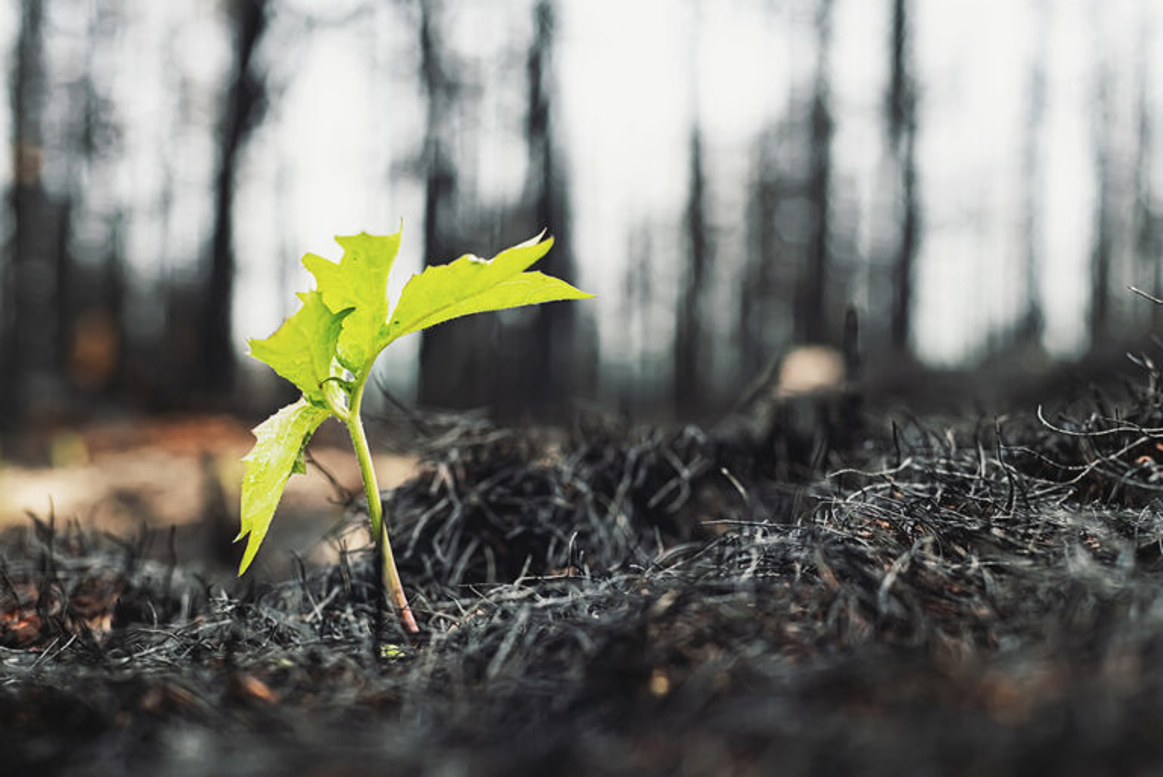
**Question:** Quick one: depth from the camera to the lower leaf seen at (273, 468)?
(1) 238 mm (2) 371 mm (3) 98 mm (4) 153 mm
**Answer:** 1

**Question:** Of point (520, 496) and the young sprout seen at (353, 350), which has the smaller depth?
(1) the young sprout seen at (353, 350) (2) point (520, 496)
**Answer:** 1

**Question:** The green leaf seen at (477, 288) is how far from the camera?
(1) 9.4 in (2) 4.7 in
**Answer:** 1

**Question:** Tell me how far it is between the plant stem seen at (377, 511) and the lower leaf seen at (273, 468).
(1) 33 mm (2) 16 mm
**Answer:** 1

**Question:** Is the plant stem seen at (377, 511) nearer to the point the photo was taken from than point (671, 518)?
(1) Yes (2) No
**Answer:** 1

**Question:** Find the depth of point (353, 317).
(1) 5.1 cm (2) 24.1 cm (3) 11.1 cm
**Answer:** 2

